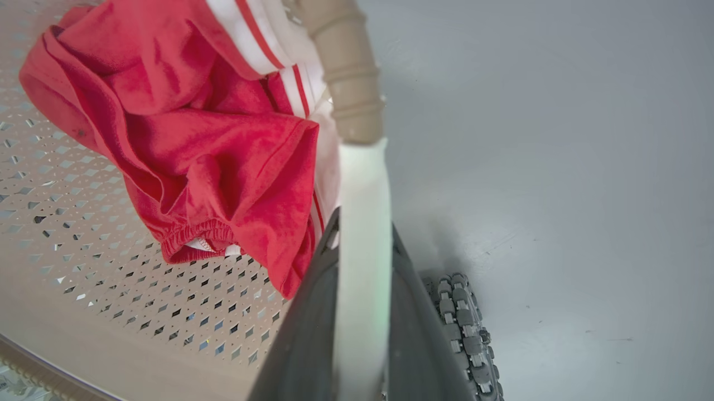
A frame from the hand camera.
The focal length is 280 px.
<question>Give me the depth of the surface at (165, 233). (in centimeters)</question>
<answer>20.5 centimeters, roughly.</answer>
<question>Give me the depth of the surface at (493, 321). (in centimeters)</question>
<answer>41.0 centimeters, roughly.</answer>
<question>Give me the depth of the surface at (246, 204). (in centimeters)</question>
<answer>15.6 centimeters, roughly.</answer>
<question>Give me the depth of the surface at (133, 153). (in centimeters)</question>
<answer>16.1 centimeters, roughly.</answer>
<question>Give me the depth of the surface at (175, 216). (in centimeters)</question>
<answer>18.9 centimeters, roughly.</answer>
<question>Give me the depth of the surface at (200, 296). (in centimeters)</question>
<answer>20.1 centimeters, roughly.</answer>
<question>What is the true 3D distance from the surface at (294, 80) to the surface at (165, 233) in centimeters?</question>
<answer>Straight line: 15.2 centimeters.</answer>
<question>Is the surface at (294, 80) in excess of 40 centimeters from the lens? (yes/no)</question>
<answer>no</answer>
